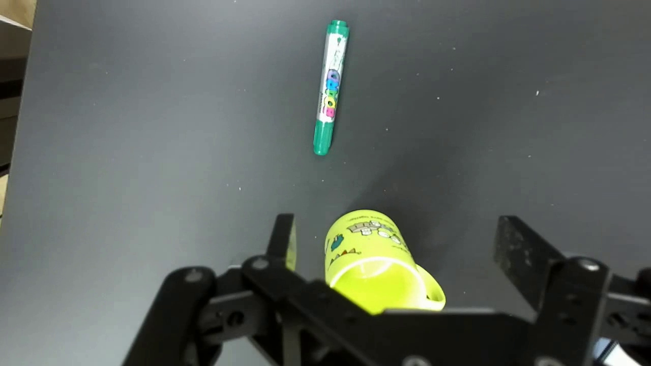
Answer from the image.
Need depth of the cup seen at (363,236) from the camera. 34.1 centimetres.
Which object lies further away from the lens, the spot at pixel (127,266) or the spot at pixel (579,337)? The spot at pixel (127,266).
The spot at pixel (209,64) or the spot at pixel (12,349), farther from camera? The spot at pixel (12,349).
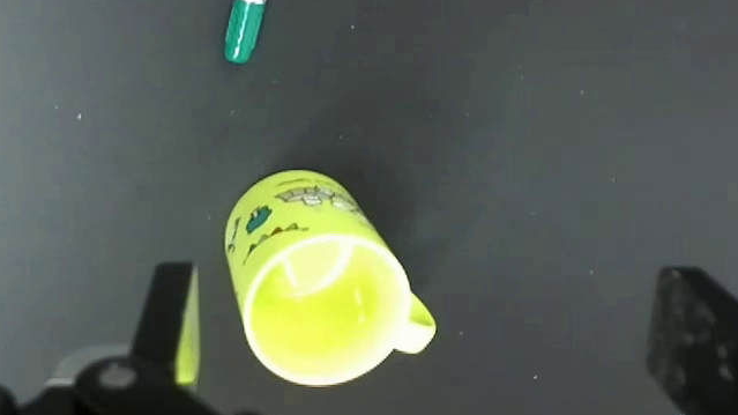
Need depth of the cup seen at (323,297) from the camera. 50.9 centimetres.
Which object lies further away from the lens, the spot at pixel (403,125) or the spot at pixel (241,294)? The spot at pixel (403,125).
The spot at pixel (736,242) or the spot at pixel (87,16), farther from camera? The spot at pixel (736,242).
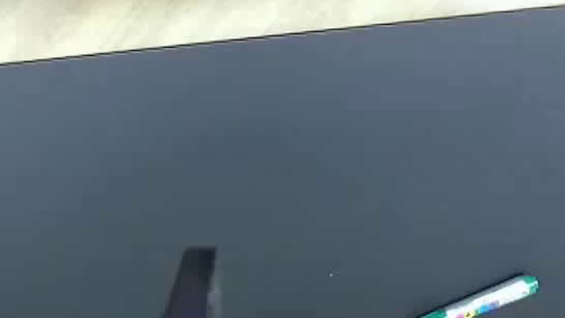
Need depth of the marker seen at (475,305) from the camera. 68.0 centimetres.
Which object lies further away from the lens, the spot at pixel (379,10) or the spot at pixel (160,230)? The spot at pixel (379,10).
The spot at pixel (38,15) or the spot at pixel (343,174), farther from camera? The spot at pixel (38,15).
